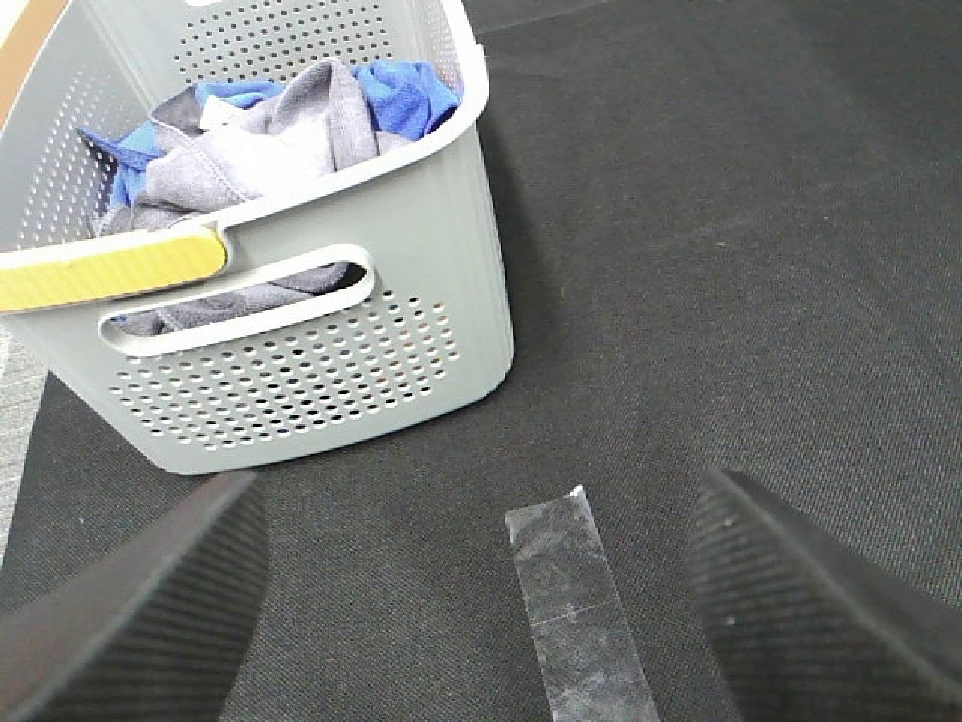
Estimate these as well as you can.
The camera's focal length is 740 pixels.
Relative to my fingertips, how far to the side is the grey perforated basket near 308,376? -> From here, 8.3 centimeters left.
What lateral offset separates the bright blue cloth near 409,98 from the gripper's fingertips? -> Looks like 4.0 centimeters left.
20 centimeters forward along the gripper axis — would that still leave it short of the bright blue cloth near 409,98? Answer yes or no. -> yes
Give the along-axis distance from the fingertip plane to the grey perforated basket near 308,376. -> 24.5 centimeters along the approach axis.
